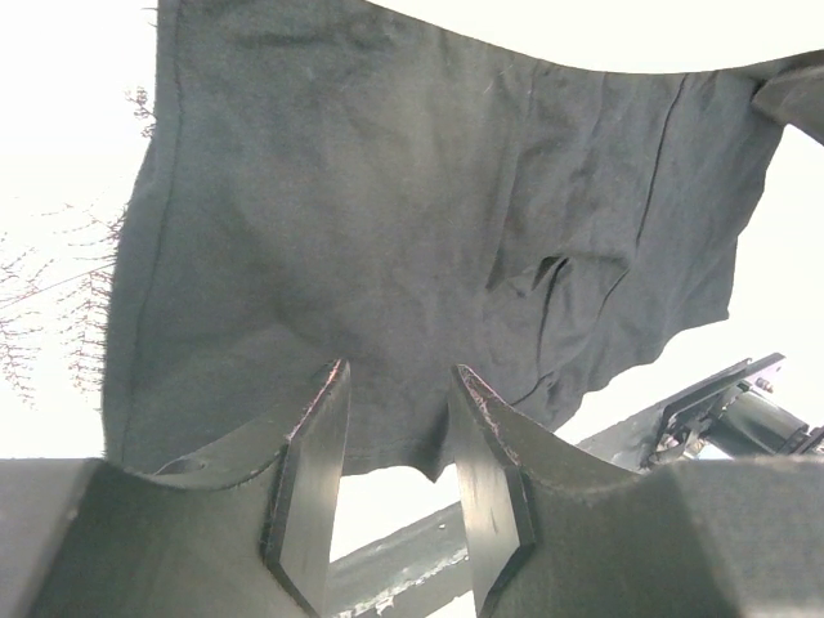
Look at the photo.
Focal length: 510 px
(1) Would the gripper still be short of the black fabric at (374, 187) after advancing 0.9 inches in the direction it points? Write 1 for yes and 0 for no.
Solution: 1
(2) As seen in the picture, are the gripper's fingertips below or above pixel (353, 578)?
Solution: above
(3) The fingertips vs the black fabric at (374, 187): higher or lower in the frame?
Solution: lower
